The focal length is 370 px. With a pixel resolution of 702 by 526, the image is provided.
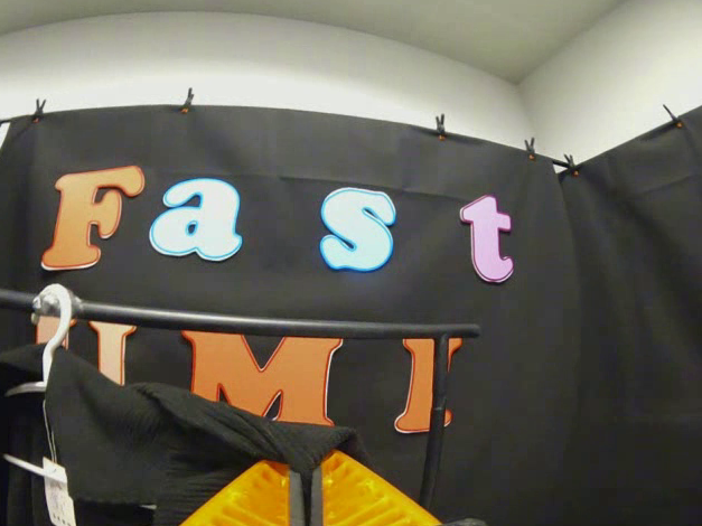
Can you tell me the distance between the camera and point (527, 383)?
0.94m

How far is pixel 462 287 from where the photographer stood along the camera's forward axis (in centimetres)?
97.2

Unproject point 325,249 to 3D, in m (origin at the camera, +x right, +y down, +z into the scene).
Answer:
(-0.063, -0.040, 0.889)

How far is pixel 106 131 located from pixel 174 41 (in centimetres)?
123.6

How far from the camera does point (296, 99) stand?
176.8 cm

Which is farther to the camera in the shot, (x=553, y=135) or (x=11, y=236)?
(x=553, y=135)

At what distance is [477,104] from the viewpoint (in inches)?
89.18

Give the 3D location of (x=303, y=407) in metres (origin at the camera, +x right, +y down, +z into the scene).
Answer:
(-0.098, 0.371, 0.743)

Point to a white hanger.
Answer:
(55, 309)

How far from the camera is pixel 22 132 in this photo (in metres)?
0.75

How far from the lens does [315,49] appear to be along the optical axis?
194.2 centimetres

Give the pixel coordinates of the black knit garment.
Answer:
(115, 432)

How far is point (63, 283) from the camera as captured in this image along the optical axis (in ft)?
2.24

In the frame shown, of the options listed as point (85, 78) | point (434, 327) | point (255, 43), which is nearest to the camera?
point (434, 327)

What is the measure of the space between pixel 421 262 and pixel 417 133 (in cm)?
53.3

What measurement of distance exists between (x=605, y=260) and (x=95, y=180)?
5.613ft

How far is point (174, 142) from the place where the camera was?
0.90m

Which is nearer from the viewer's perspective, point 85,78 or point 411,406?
point 411,406

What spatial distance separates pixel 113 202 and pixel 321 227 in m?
0.57

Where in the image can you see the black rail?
(251, 322)
